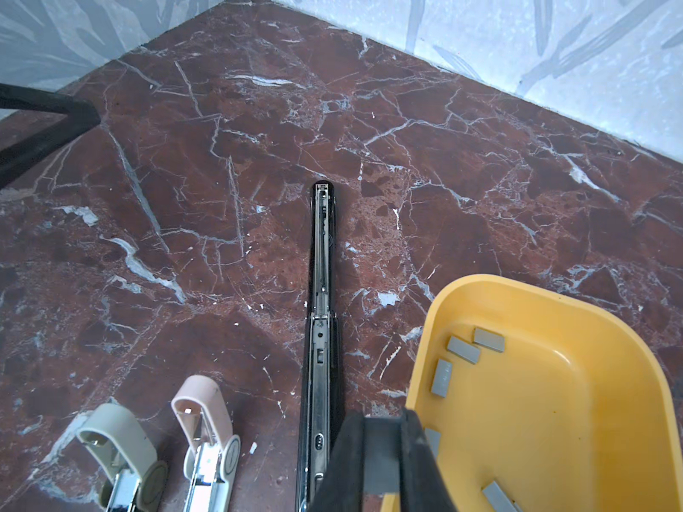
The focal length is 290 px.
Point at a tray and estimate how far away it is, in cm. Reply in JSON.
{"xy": [533, 292], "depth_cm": 21.8}
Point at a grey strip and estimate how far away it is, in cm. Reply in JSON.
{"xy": [380, 476], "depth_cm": 7.9}
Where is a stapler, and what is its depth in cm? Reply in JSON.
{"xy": [322, 275], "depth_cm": 26.3}
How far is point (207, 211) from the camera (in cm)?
32.2
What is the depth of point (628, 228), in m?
0.333
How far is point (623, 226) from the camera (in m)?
0.334
